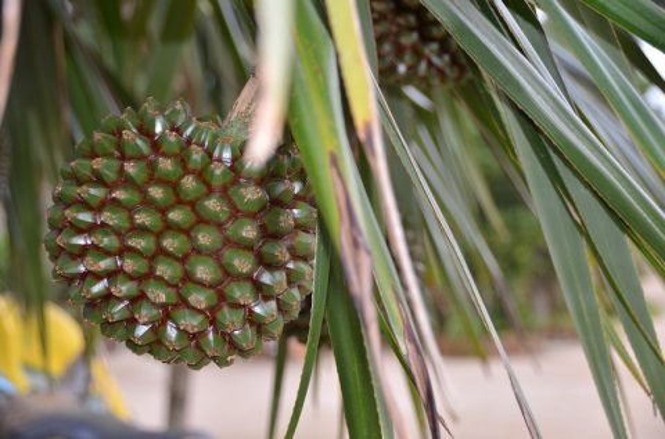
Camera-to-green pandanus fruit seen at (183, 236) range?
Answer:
84.9 cm
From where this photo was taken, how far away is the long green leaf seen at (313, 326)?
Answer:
77.5 cm
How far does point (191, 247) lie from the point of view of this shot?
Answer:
84.8 cm
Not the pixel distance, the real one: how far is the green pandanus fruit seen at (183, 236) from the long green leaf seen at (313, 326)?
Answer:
12.4 cm
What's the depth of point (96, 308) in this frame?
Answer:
88.9 cm
